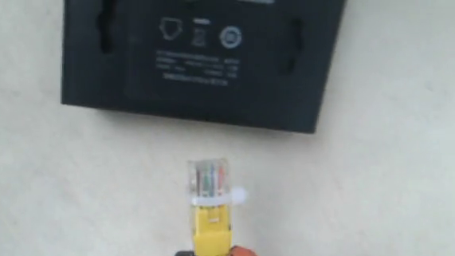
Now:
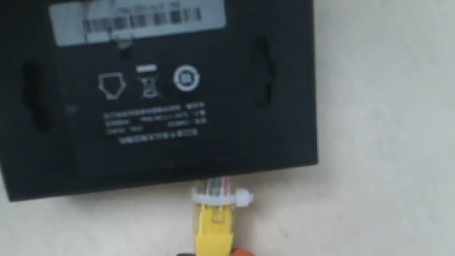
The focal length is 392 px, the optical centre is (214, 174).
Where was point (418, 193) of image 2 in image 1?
[449, 139]
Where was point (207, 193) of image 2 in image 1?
moved
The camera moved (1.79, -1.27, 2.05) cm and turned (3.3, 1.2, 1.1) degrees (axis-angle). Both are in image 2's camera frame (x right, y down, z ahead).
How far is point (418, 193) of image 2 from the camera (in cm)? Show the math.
In image 1: (449, 139)
Lens distortion: small
With the camera's turn undone = (449, 139) rotated by (-3.3, -1.2, -1.1) degrees = (437, 158)
Disparity in y = 158 − 193 = -35 px
Pixels from centre = 158 − 174 = -16 px
Depth = (focal length × move down − pixels from centre × move ahead) / disparity = (392 × (-1.27) − (-16) × 2.05) / (-35) = (-497.84 − (-32.8)) / (-35) = -465.04 / (-35) = 13.3 cm
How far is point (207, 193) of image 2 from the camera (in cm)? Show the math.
In image 1: it moved, so can't triangulate
Depth by eye ≈ 10.9 cm
